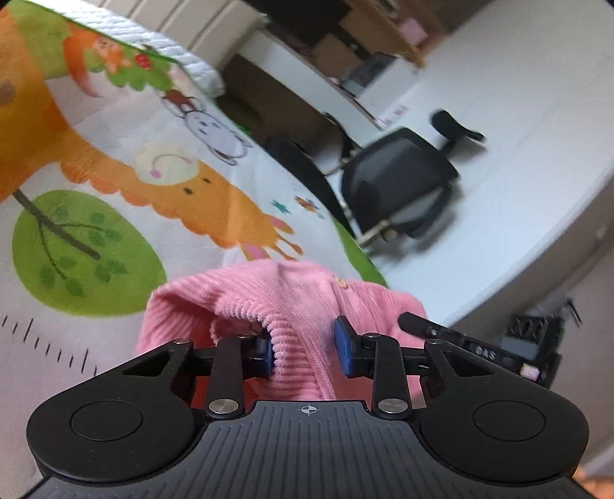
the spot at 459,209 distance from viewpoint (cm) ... 100.9
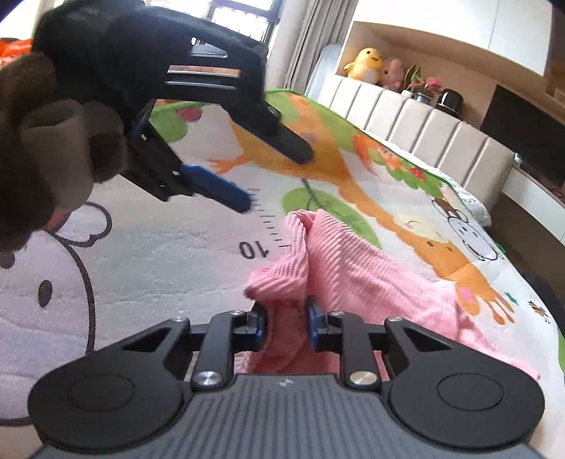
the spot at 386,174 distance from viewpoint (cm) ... 50.8
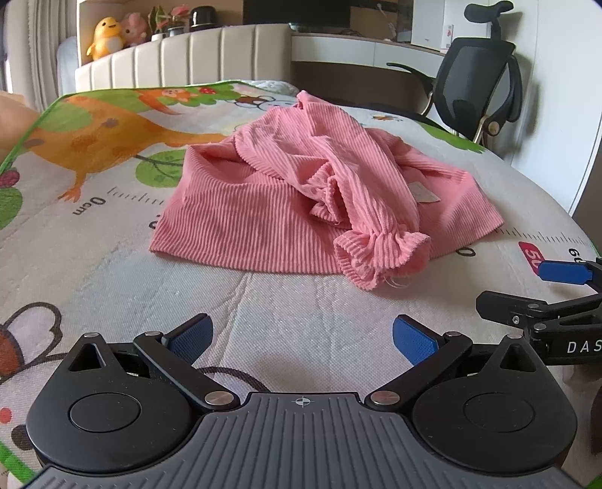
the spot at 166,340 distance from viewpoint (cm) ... 9.4
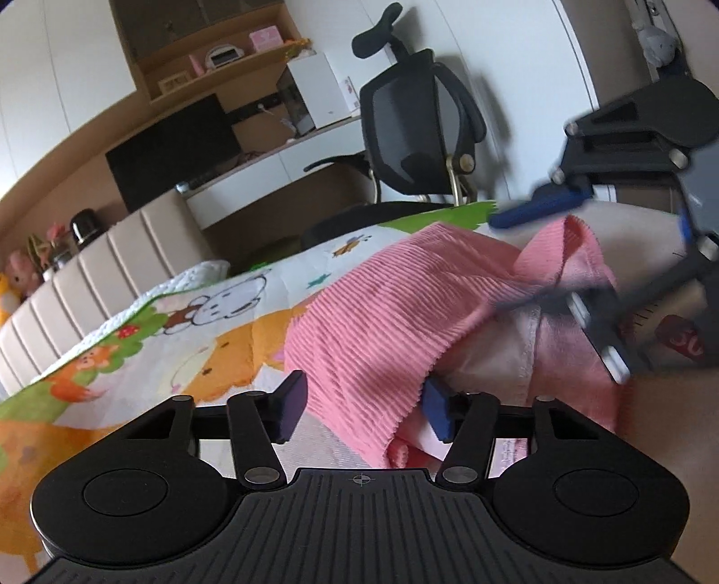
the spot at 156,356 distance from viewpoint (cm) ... 46.7
